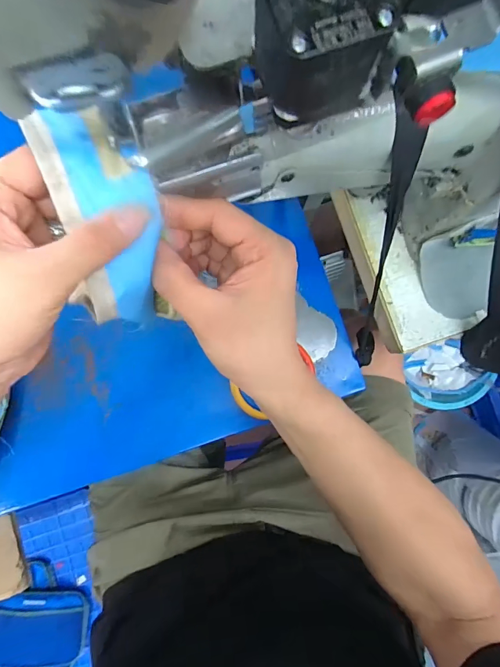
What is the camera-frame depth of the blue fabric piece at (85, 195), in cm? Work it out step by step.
Opposite edges: (66, 112), (148, 319)
True size parallel to the image plane: about 12.6 cm
Apparent size = sqrt((148 - 66)^2 + (319 - 112)^2) = 223 px
Focal length: about 370 px
Distance from the camera = focal length * true size / apparent size = 370 * 12.6 / 223 = 20.9 cm
